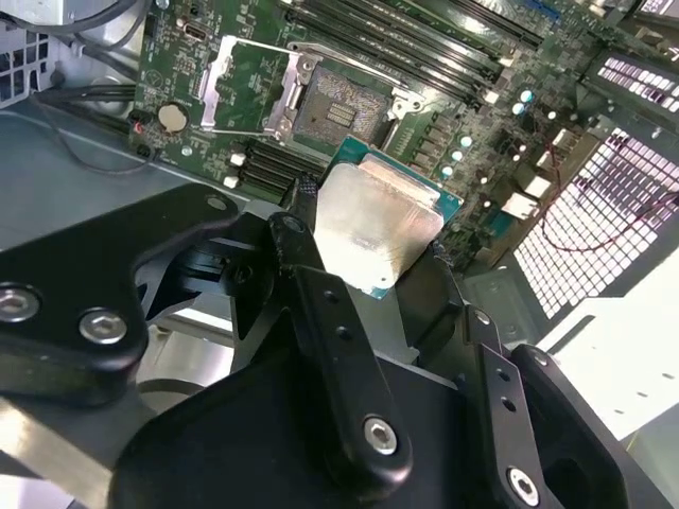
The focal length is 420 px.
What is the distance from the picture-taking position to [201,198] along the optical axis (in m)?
0.10

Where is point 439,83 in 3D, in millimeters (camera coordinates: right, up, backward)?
(71, 118, -292)

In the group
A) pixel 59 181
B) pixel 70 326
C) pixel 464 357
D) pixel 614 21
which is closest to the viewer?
pixel 70 326

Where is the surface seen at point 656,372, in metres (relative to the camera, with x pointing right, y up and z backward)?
(0.369, -0.139, -0.482)

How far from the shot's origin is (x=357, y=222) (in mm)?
142

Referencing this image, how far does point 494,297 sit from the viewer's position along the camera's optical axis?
1.006ft

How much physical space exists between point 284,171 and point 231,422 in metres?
0.29

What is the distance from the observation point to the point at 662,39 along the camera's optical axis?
21.4 centimetres

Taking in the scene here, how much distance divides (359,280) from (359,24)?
19.9cm

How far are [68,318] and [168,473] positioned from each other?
0.088 feet

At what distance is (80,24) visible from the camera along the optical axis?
22.0 cm

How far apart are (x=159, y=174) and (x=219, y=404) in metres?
0.29

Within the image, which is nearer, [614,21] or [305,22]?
[614,21]

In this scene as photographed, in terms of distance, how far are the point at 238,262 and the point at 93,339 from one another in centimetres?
4.8

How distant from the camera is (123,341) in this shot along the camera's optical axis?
6.1 centimetres

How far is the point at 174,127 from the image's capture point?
311 millimetres

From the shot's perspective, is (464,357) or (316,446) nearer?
(316,446)

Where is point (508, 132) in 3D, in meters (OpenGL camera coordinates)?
(0.127, 0.090, -0.311)

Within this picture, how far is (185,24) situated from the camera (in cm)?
26.4

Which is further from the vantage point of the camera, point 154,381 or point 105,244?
point 154,381

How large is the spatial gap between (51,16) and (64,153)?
11.5cm

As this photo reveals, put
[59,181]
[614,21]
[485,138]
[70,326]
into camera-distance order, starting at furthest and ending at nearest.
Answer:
[485,138] → [59,181] → [614,21] → [70,326]

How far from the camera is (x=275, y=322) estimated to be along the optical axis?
9.0cm
